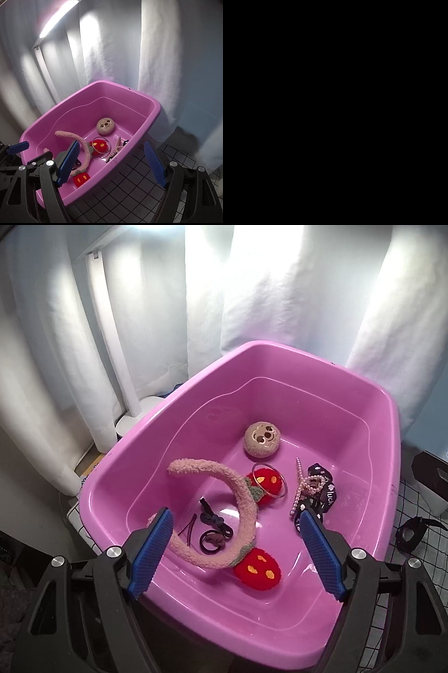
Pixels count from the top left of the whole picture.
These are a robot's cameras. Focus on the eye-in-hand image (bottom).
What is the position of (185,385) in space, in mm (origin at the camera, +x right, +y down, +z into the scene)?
(-45, -74, 239)

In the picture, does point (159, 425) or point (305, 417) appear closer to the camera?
point (159, 425)

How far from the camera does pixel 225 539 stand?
12.00 inches

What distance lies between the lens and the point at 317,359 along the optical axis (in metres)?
0.278

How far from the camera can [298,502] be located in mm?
307

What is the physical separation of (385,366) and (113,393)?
49.2 cm

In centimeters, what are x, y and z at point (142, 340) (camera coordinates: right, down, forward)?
(-16.6, -21.7, 36.1)

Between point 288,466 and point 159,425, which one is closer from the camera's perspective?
point 159,425

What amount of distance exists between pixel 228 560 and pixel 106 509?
0.166 m

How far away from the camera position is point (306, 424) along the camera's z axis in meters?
0.365

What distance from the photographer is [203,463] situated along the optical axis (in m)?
0.276

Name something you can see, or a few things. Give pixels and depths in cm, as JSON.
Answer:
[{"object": "fuzzy pink headband", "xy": [248, 507], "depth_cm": 30.4}, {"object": "pink plastic tub", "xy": [141, 445], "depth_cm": 20.4}]

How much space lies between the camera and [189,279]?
267mm

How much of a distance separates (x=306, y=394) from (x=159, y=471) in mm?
259

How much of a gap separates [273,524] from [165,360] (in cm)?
41.8

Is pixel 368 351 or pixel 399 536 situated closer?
pixel 368 351

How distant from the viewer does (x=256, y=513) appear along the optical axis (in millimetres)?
305

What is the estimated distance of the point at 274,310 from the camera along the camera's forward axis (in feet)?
0.838
